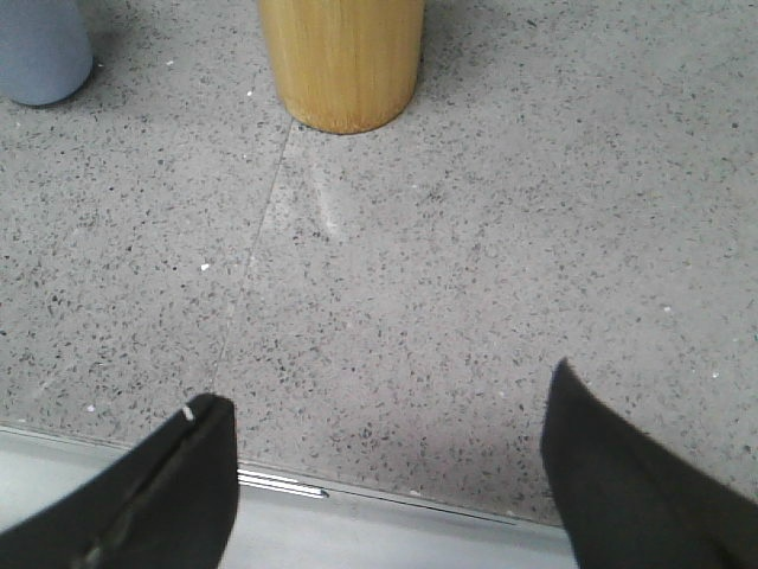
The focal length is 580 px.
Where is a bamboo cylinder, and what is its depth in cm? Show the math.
Location: (344, 56)
Endpoints: (272, 66), (417, 66)
Span in the image = 417 − 272 = 145 px
True span ≈ 7.3 cm
Depth = focal length × true span ÷ span in the image = 580 × 7.3 ÷ 145 = 29.2 cm
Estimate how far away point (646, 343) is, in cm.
26.8
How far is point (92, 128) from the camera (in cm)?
32.1
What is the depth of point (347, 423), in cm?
25.4
